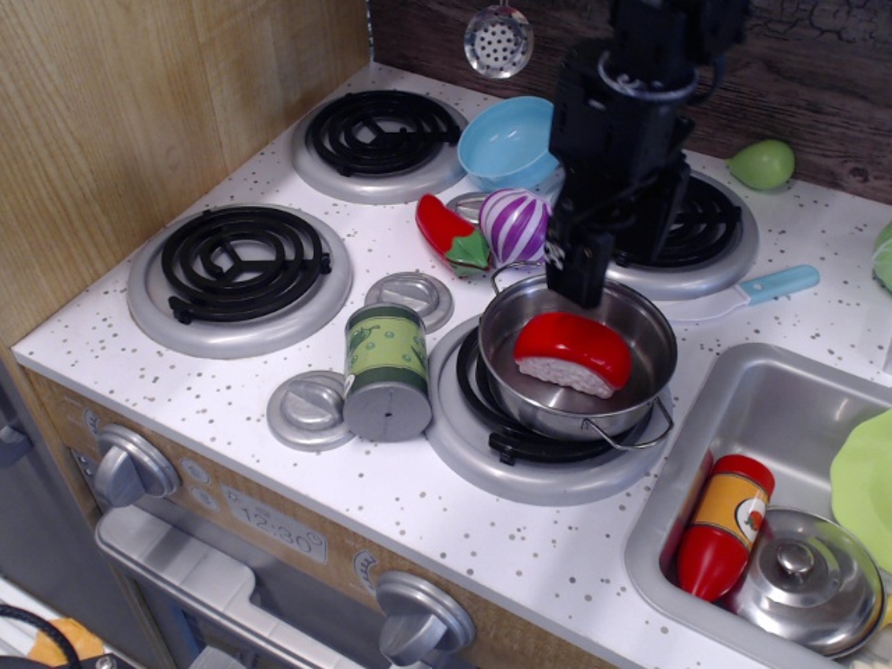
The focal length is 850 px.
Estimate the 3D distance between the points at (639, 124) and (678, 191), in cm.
6.9
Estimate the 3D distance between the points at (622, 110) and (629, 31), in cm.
3.2
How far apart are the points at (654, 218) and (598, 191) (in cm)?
7.1
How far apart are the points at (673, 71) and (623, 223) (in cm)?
11.6
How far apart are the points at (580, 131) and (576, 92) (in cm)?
1.8
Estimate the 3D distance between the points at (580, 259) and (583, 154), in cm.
4.7
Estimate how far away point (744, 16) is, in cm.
33.7
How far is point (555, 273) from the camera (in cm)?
40.5
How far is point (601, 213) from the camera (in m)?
0.382
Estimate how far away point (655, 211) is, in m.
0.420
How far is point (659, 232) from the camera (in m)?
0.425
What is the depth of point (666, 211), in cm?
41.5
